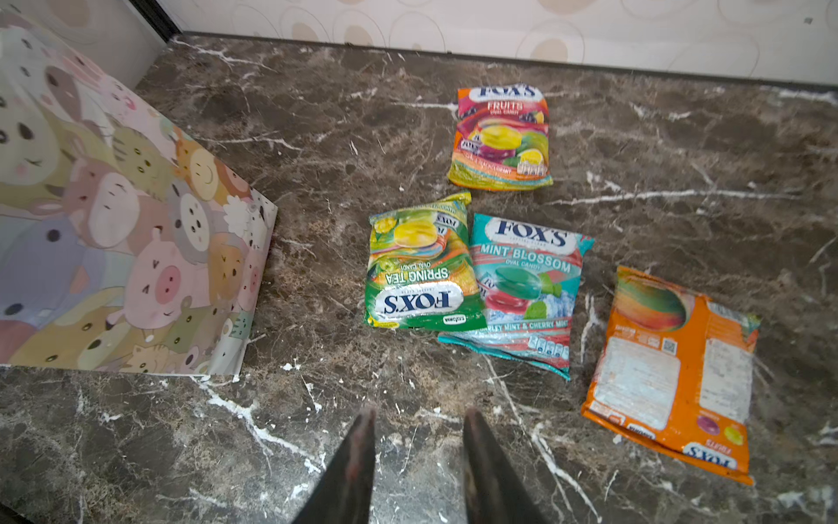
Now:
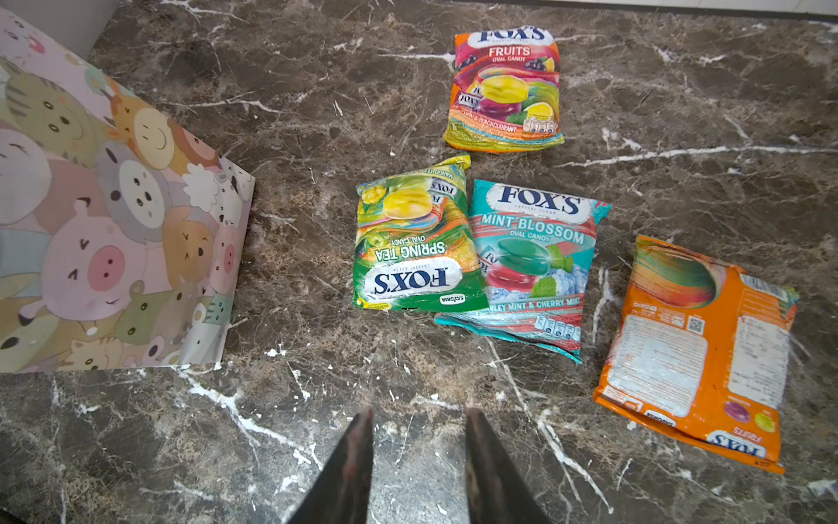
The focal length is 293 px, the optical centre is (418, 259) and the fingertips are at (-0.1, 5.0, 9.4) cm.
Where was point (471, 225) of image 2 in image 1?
[471, 254]
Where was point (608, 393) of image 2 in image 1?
[594, 408]
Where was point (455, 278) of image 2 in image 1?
[456, 301]
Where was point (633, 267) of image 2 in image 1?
[615, 294]
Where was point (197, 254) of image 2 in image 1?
[232, 274]
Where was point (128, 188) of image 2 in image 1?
[186, 217]
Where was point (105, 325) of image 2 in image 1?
[159, 334]
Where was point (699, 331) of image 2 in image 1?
[672, 351]
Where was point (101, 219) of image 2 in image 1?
[168, 243]
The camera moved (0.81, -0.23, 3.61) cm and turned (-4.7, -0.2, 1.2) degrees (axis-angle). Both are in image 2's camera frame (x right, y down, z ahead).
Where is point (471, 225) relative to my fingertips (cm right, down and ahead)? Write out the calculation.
Match in image 1: (471, 254)
Lens distortion: small
Without the rotation = (471, 254) rotated by (4.7, 0.2, -1.2) degrees = (472, 229)
Shift in y = 229 - 225 = 4 px, too small to triangulate
Depth ≈ 30.3 cm
Right of the camera ≈ 5.4 cm
Down from the camera ≈ -3.2 cm
Offset = (right, down, depth) - fingertips = (5.4, -3.2, 30.3) - (-0.1, 5.0, 9.4) = (5.5, -8.2, 20.9) cm
Would closing now pinch that exact spot? no
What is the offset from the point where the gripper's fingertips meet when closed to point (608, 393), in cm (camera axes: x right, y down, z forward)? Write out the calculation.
Match in image 1: (594, 408)
Lens distortion: small, but non-square pixels can throw off triangulation
Depth ≈ 24.7 cm
Right of the camera ≈ 16.0 cm
Down from the camera ≈ 10.6 cm
Offset = (right, down, depth) - fingertips = (16.0, 10.6, 24.7) - (-0.1, 5.0, 9.4) = (16.1, 5.6, 15.3) cm
Would closing now pinch that exact spot? no
